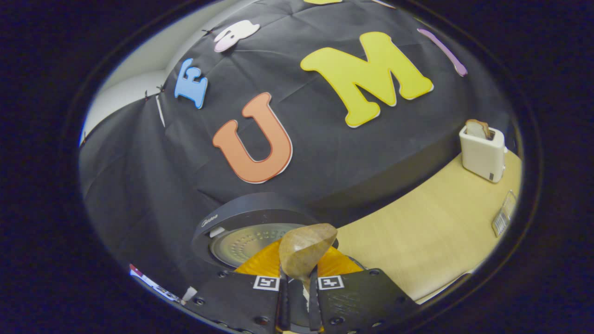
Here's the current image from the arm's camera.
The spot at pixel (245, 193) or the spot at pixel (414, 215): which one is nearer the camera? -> The spot at pixel (414, 215)
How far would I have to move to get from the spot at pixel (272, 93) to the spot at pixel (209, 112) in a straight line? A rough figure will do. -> 12 inches
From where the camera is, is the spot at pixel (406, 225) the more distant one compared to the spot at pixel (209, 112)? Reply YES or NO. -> NO
